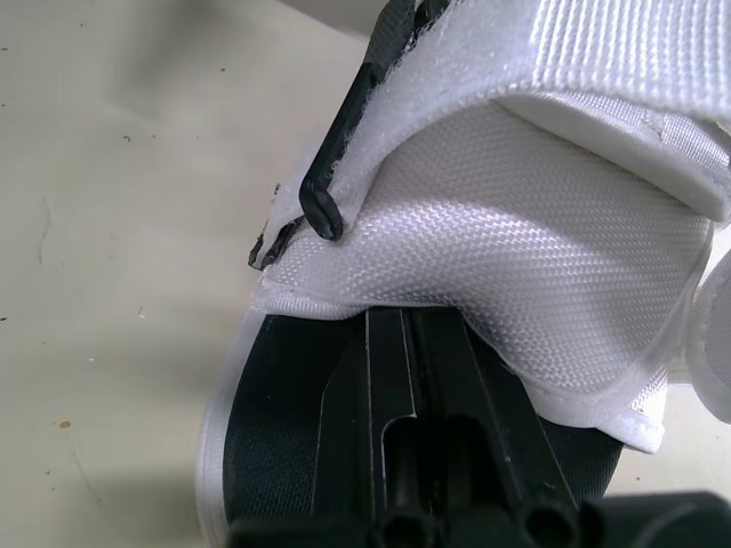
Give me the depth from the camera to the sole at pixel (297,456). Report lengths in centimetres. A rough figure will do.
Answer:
roughly 10 centimetres
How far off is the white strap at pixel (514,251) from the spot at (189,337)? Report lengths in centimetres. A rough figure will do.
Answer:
roughly 9 centimetres
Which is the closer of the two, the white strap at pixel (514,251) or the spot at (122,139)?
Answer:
the white strap at pixel (514,251)
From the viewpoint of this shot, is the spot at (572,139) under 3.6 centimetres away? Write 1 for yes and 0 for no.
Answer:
0
